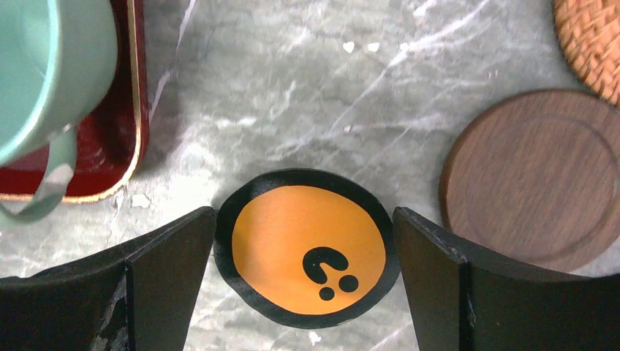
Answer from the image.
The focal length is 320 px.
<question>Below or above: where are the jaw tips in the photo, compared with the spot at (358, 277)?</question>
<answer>Above.</answer>
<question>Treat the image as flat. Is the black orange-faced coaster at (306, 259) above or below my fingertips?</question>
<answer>Below.</answer>
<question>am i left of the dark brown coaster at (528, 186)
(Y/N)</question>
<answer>Y.</answer>
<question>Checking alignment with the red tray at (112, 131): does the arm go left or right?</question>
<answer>Left.</answer>
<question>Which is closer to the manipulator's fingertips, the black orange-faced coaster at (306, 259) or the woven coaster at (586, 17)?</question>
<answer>The black orange-faced coaster.</answer>
